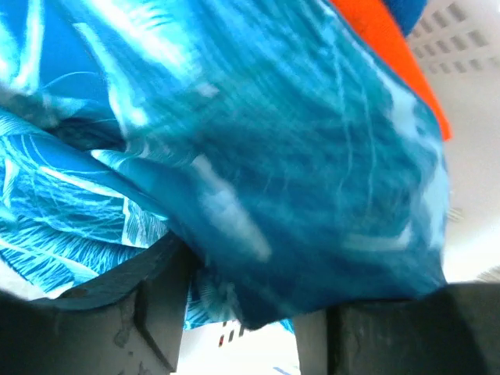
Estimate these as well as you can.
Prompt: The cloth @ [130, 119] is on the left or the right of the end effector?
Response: left

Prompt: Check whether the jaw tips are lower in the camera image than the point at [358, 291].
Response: no

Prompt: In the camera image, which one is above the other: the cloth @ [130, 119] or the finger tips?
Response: the cloth @ [130, 119]

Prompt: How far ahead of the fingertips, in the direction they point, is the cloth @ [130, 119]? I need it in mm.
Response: 6

